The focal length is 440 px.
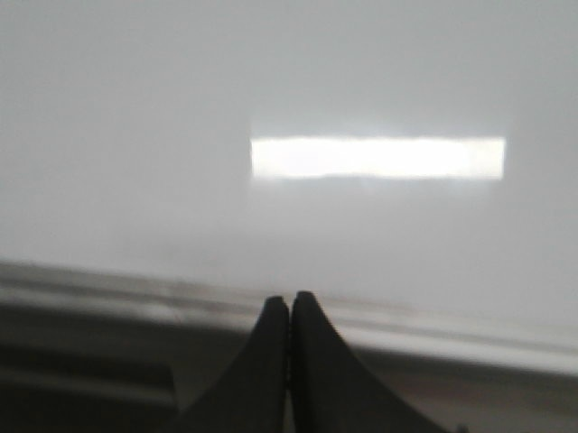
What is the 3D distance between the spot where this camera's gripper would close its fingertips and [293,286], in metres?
0.088

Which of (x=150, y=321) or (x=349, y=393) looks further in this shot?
(x=150, y=321)

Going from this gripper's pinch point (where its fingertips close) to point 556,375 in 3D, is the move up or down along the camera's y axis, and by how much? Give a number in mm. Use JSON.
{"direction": "down", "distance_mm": 37}

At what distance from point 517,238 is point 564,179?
3.7 cm

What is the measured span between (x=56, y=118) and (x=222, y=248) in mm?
114

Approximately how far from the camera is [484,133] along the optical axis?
218 mm

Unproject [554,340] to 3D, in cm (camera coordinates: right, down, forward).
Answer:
(10.9, 5.6, 18.5)

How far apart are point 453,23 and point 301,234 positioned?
13.8 centimetres

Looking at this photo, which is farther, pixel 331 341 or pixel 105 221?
pixel 105 221

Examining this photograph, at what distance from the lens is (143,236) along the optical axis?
214 millimetres

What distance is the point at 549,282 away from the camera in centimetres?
19.9

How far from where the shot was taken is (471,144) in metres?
0.217

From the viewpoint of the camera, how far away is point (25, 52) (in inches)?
9.63

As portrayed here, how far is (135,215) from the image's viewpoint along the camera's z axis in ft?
0.713

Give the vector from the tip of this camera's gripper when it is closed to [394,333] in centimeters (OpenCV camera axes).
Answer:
(4.3, 2.2, 7.2)

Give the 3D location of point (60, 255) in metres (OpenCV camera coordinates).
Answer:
(-0.111, 0.023, 0.213)

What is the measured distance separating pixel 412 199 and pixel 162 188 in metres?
0.123

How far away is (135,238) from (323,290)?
0.308 ft

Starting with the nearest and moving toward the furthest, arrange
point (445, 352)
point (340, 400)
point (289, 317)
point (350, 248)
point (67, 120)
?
point (340, 400), point (289, 317), point (445, 352), point (350, 248), point (67, 120)

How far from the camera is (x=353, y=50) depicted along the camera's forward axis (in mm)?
234

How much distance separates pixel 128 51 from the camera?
241 millimetres

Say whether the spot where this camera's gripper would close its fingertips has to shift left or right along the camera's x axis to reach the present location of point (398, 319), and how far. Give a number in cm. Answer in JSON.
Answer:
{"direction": "right", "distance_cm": 4.5}

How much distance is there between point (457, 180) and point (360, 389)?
0.531ft

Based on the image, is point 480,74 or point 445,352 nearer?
point 445,352

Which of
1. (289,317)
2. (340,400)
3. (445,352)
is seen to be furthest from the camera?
(445,352)

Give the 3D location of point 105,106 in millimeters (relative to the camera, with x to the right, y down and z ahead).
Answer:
(-98, -52, 234)

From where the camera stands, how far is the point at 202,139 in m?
0.226
